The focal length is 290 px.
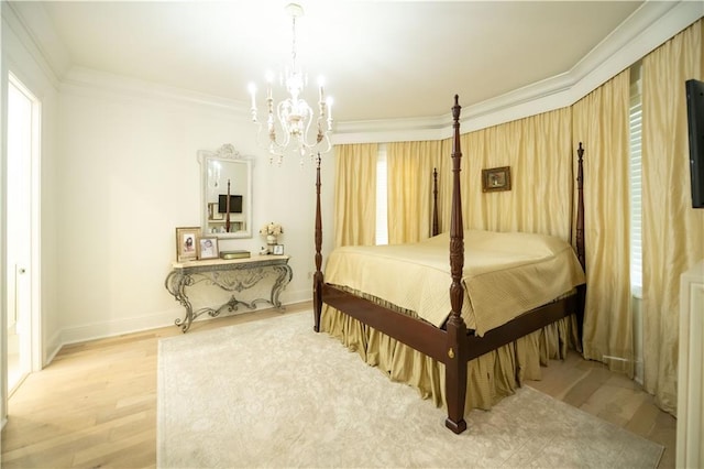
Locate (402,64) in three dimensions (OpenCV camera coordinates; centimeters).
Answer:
(48, -162, 273)

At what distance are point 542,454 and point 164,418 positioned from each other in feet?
6.99

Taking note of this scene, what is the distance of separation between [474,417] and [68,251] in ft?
12.5

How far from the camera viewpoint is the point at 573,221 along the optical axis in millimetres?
2990

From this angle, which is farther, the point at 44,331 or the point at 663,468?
the point at 44,331

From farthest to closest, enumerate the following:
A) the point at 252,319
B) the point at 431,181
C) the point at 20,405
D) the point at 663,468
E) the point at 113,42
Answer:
the point at 431,181 > the point at 252,319 > the point at 113,42 > the point at 20,405 > the point at 663,468

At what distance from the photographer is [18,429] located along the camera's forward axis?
1.64 m

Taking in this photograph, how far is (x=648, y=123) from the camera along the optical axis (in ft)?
6.61

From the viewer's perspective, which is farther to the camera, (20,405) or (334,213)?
(334,213)

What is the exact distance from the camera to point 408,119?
4.29 m

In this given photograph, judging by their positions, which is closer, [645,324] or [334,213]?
[645,324]

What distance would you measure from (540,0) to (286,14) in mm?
1741

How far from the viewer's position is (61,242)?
2.79m

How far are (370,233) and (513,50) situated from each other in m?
2.73

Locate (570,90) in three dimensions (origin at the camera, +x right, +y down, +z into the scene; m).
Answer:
(2.25, -1.48, 2.96)

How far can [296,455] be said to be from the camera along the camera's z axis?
1.47 m

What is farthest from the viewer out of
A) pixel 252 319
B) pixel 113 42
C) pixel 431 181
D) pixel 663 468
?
pixel 431 181

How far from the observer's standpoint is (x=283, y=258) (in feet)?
11.8

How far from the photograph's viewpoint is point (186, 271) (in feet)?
9.97

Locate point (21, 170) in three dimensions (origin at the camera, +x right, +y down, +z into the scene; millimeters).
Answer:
(-2562, -499, 2223)

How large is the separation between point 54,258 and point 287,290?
7.97 feet

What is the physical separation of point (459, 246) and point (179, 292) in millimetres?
2922

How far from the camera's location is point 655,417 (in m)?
1.76
